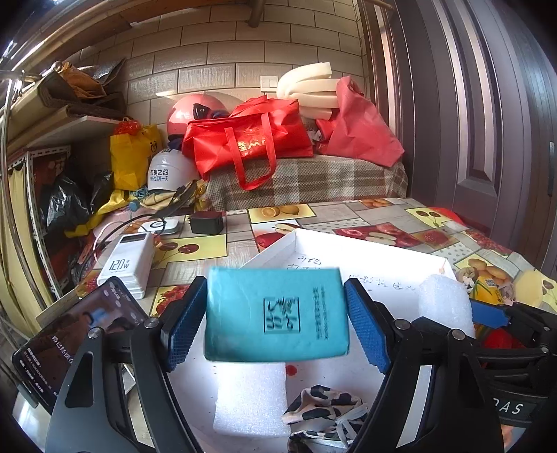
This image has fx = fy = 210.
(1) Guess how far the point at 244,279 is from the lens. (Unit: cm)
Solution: about 10.0 cm
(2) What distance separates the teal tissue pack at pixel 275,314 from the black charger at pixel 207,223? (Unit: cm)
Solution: about 36.1 cm
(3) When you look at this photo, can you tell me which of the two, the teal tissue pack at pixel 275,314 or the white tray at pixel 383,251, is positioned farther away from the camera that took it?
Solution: the white tray
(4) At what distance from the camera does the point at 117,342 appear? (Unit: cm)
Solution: about 6.1 cm
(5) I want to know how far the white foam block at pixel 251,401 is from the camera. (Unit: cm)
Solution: about 10.9 cm
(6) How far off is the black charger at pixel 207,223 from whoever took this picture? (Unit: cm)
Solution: about 42.2 cm
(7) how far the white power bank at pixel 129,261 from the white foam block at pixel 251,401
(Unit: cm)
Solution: about 24.2 cm
